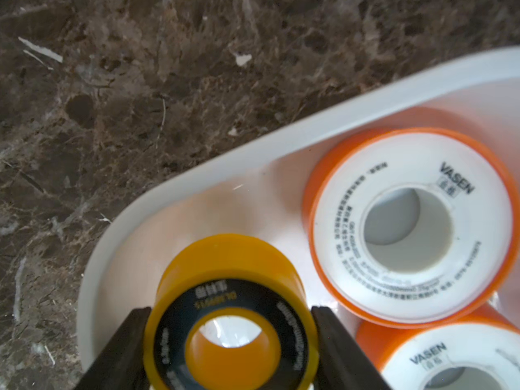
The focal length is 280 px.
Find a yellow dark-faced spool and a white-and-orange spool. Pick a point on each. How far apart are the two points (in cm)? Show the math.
Yellow dark-faced spool: pixel (230, 276), depth ≈ 7.8 cm
White-and-orange spool: pixel (414, 272), depth ≈ 10.4 cm
Gap in the image plane ≈ 7.0 cm
Depth gap = 10.4 − 7.8 = 2.6 cm
Total distance = √(gap in the image plane² + depth gap²) = √(7.0² + 2.6²) = 7.5 cm
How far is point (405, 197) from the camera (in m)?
0.112
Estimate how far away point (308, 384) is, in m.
0.083
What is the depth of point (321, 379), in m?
0.082
